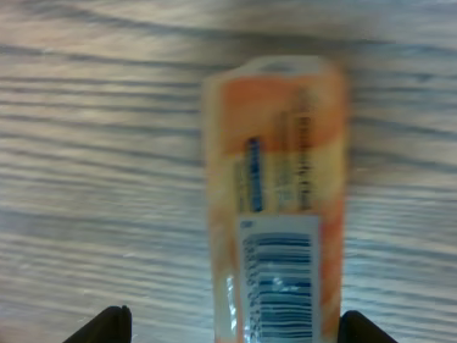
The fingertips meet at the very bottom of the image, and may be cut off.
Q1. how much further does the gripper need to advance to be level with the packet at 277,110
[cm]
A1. 0.7 cm

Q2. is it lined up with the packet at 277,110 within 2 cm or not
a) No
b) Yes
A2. a

